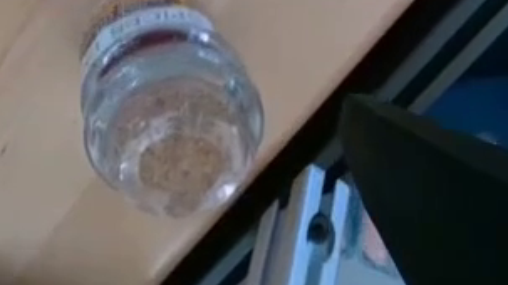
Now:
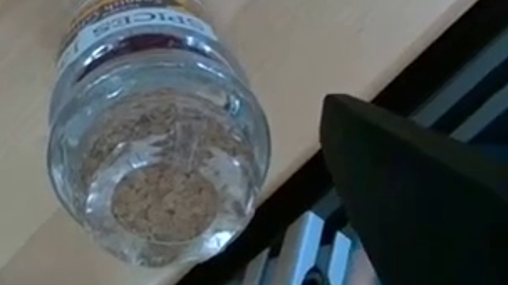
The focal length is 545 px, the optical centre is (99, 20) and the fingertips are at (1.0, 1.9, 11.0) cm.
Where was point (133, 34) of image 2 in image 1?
[143, 32]
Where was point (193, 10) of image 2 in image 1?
[192, 5]
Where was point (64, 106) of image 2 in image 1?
[93, 97]
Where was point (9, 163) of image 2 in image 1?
[47, 146]
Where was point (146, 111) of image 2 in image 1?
[160, 94]
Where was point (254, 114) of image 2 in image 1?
[247, 90]
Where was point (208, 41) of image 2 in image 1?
[206, 31]
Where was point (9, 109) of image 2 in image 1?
[43, 102]
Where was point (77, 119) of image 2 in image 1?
[105, 106]
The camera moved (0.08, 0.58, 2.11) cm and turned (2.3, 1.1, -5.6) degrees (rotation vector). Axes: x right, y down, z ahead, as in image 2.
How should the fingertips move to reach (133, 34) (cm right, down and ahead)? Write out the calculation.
Match in image 1: (143, 32)
Lens distortion: small
Corrected for the turn = (143, 32) rotated by (-2.3, -1.1, 5.6) degrees = (130, 58)
Disparity in y = 58 − 34 = 24 px
Pixels from centre = 58 − 20 = 38 px
Depth = (focal length × move down − pixels from centre × move ahead) ÷ disparity = (545 × 0.58 − 38 × 2.11) ÷ 24 = (316.1 − 80.18) ÷ 24 = 235.92 ÷ 24 = 9.8 cm
Right of the camera = (x − centre x) × depth ÷ focal length = (133 − 99) × 9.8 ÷ 545 = 0.6 cm
Down from the camera = (y − centre y) × depth ÷ focal length = (34 − 20) × 9.8 ÷ 545 = 0.3 cm
Offset = (right, down, depth) − fingertips = (0.6, 0.3, 9.8) − (1.0, 1.9, 11.0) = (-0.4, -1.6, -1.2) cm
Is that point where the fingertips would close? no
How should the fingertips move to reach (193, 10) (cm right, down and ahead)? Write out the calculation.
Match in image 1: (192, 5)
Lens distortion: small
Corrected for the turn = (192, 5) rotated by (-2.3, -1.1, 5.6) degrees = (181, 35)
Disparity in y = 35 − 10 = 25 px
Pixels from centre = 35 − 20 = 15 px
Depth = (focal length × move down − pixels from centre × move ahead) ÷ disparity = (545 × 0.58 − 15 × 2.11) ÷ 25 = (316.1 − 31.65) ÷ 25 = 284.45 ÷ 25 = 11.4 cm
Right of the camera = (x − centre x) × depth ÷ focal length = (193 − 99) × 11.4 ÷ 545 = 2.0 cm
Down from the camera = (y − centre y) × depth ÷ focal length = (10 − 20) × 11.4 ÷ 545 = -0.2 cm
Offset = (right, down, depth) − fingertips = (2.0, -0.2, 11.4) − (1.0, 1.9, 11.0) = (1.0, -2.1, 0.4) cm
Is that point where the fingertips would close? no
